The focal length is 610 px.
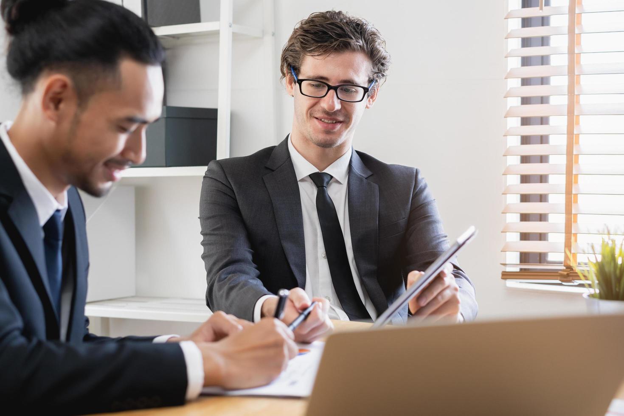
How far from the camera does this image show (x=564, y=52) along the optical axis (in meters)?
1.92

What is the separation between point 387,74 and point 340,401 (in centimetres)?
173

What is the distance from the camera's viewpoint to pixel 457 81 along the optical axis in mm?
2109

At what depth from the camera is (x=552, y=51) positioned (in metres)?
1.93

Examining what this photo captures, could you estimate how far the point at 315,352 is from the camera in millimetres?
985

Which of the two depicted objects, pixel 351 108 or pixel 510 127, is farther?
pixel 510 127

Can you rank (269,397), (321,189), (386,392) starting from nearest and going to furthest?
1. (386,392)
2. (269,397)
3. (321,189)

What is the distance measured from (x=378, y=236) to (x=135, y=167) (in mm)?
1038

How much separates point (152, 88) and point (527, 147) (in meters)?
1.42

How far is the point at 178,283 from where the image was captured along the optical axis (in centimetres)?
248

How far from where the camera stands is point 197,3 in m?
2.29

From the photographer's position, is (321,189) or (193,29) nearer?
(321,189)

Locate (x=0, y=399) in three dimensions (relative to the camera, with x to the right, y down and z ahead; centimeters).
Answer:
(-35, 21, 68)

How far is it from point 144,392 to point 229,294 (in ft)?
2.25

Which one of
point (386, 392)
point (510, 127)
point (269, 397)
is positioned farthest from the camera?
point (510, 127)

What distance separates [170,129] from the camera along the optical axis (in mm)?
2197

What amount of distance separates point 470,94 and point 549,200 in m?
0.47

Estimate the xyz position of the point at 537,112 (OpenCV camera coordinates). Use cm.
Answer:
(72, -31, 195)

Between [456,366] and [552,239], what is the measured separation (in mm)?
1657

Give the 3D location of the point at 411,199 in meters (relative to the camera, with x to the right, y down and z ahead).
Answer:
(0.29, -0.03, 1.79)

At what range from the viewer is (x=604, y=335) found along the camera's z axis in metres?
0.61

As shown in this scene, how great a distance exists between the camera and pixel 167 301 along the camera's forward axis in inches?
94.2

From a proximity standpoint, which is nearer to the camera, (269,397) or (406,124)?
(269,397)
